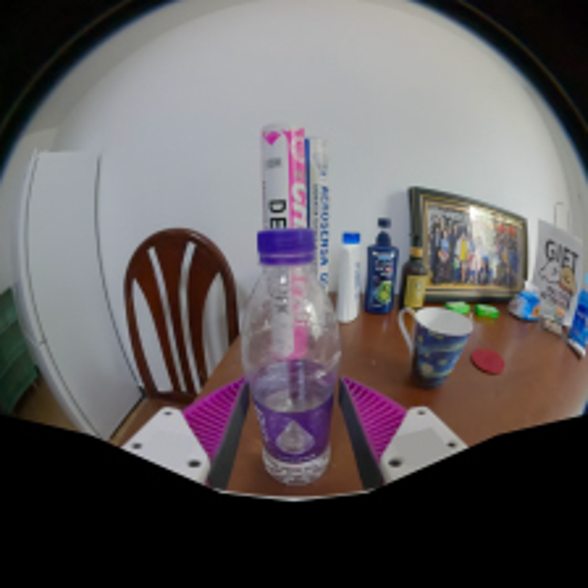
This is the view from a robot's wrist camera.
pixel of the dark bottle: (384,266)
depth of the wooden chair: 627 millimetres.
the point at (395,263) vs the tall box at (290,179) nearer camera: The tall box at (290,179).
